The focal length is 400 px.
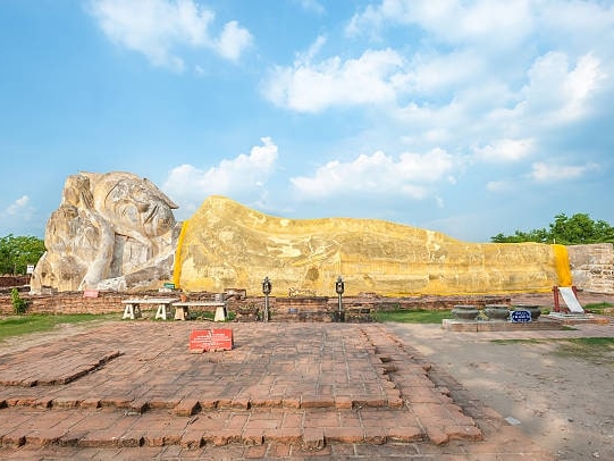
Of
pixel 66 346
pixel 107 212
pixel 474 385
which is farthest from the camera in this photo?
pixel 107 212

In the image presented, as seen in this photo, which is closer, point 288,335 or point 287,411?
point 287,411

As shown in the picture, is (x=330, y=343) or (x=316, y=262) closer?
(x=330, y=343)

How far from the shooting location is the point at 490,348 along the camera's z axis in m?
6.01

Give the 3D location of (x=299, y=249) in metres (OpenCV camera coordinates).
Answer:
(-0.23, 0.55, 11.61)

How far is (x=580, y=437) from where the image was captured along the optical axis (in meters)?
2.92

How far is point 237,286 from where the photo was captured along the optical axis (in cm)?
1138

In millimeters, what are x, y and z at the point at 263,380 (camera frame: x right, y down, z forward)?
(-420, 1472, 3889)

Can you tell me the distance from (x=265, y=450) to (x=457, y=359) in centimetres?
354

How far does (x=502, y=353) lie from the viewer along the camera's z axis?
5.62 meters

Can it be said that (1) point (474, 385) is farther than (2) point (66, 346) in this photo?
No

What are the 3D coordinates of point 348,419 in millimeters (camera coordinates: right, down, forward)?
(327, 1465, 3065)

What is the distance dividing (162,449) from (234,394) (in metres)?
0.81

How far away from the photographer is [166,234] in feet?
48.2

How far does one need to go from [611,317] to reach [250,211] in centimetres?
975

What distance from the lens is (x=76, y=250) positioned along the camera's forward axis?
1422 centimetres

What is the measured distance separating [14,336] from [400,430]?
7700 millimetres

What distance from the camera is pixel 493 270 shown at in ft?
37.8

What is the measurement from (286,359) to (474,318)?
183 inches

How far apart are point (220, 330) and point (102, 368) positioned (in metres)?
1.43

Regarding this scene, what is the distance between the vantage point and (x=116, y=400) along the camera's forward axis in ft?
11.2

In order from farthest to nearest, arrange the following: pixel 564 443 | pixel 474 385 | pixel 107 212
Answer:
pixel 107 212 → pixel 474 385 → pixel 564 443

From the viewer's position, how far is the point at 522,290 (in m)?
11.5
